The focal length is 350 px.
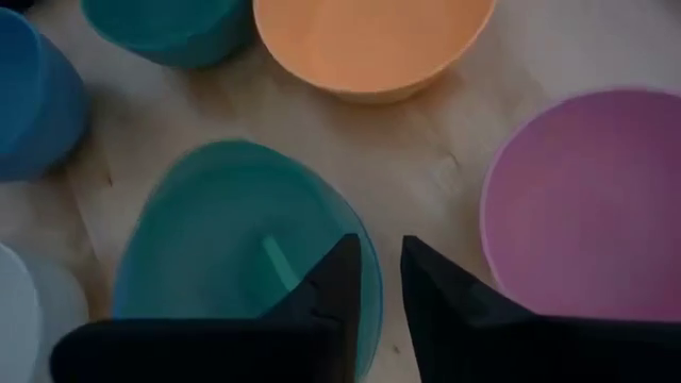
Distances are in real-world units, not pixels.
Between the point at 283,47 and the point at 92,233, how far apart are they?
23.9 centimetres

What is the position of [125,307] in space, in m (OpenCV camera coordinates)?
(-0.139, 0.073, 0.218)

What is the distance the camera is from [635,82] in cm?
25.5

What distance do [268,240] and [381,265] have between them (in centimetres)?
8.6

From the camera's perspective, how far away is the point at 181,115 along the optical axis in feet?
1.041

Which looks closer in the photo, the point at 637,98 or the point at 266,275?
the point at 637,98

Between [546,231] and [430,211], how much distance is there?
7.9 cm

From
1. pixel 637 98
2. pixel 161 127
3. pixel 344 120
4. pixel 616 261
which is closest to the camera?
pixel 637 98

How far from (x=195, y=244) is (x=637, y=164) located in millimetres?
297

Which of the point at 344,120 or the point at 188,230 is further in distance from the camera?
the point at 344,120

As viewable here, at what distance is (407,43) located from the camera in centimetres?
28.8

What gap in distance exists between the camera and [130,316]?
8.57 inches

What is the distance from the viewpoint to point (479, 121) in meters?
0.269

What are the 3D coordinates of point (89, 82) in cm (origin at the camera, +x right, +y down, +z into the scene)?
(-25.6, -11.3, 34.5)

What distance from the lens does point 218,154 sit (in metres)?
0.229

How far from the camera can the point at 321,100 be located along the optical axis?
0.296 m

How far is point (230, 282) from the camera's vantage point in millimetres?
252

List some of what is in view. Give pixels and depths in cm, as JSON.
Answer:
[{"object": "teal green bowl", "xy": [171, 27], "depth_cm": 31.6}, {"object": "pink bowl", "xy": [591, 202], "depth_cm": 22.9}]
